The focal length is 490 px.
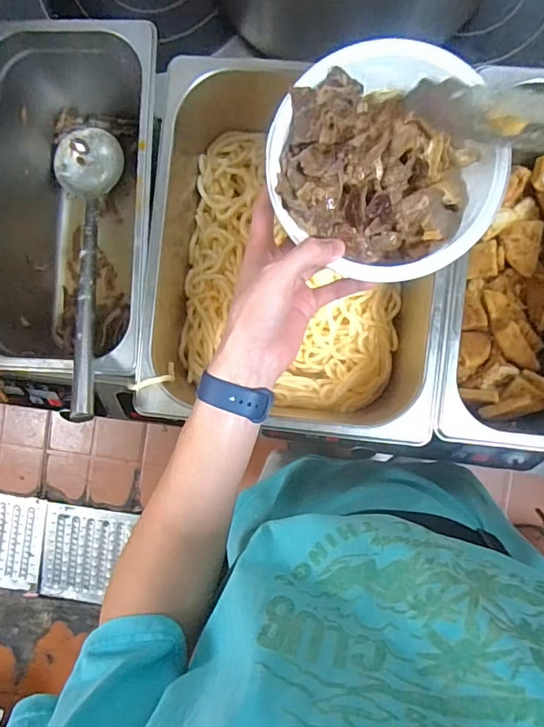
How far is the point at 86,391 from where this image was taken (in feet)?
1.35

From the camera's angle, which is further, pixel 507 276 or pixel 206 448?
pixel 507 276

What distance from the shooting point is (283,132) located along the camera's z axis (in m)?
0.38

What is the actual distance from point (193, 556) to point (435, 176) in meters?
0.35

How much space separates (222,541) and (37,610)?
56.17 inches

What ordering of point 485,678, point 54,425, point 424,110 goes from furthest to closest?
1. point 54,425
2. point 424,110
3. point 485,678

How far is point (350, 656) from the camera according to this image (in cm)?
25.4

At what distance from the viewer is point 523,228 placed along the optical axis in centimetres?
54.9

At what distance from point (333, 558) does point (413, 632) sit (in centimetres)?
7.3

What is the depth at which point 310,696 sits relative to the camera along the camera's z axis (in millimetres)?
221

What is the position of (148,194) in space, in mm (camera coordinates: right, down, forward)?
(-114, -154, 455)

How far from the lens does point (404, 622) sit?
272mm

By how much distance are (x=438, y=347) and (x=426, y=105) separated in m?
0.21

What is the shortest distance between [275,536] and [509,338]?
33.5cm

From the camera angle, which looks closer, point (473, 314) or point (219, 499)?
point (219, 499)

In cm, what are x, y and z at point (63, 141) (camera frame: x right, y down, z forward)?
(-24.7, -26.1, 58.7)

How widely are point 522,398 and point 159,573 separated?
1.249 feet

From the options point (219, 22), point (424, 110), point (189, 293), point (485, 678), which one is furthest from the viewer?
point (219, 22)

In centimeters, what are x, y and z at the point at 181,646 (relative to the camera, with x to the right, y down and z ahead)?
(-6.6, 20.6, 34.6)

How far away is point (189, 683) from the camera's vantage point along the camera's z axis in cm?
28.8

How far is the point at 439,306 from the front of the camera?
0.44m

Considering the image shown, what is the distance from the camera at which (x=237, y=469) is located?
38.3cm

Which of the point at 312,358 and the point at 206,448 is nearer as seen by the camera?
the point at 206,448
